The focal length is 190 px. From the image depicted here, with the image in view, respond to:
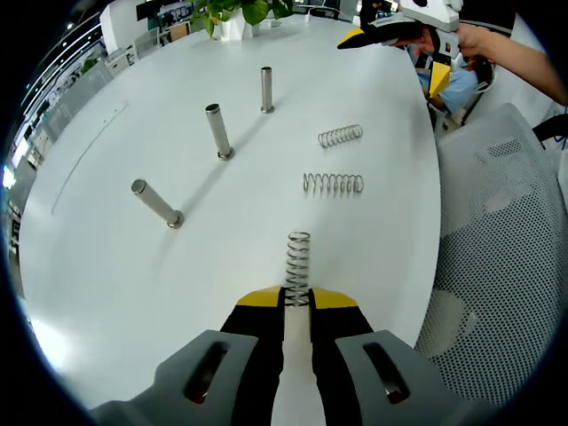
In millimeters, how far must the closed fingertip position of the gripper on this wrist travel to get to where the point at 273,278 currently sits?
23

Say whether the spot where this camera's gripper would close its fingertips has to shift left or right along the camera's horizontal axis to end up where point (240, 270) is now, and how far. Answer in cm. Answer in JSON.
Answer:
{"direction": "left", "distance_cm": 4.1}

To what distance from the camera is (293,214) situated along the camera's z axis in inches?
5.94

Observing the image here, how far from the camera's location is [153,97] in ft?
0.781

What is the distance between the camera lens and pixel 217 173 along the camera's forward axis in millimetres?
164

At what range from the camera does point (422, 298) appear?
0.403 feet

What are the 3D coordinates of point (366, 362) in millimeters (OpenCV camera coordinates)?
(25, 52, 44)

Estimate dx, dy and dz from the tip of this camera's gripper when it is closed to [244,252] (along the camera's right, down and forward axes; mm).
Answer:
(-40, -26, 19)

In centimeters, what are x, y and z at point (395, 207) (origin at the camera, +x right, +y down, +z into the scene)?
(9.7, -0.1, 16.0)

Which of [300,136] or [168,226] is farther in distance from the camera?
[300,136]

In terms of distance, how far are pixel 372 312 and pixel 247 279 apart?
0.322ft

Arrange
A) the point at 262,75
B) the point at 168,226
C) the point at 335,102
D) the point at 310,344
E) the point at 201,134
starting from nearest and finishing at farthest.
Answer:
the point at 310,344
the point at 168,226
the point at 262,75
the point at 201,134
the point at 335,102

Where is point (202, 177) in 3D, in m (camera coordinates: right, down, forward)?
(-0.085, -0.029, 0.161)

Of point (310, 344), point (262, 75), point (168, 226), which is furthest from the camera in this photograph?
point (262, 75)

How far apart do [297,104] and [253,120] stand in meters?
0.065

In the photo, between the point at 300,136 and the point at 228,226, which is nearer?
the point at 228,226

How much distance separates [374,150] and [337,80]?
0.174 metres

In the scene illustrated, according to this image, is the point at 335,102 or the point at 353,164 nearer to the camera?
the point at 353,164

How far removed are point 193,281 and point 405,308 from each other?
0.561 ft

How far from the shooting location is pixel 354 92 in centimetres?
24.9

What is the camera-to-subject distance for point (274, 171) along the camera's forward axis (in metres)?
0.168

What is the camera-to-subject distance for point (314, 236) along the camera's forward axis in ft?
0.471

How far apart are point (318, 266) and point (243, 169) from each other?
0.108 meters

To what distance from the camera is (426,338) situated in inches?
4.58

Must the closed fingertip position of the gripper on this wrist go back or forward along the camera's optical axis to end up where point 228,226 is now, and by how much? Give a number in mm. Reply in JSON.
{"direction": "forward", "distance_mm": 27}

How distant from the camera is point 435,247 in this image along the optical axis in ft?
0.473

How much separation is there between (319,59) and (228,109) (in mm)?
263
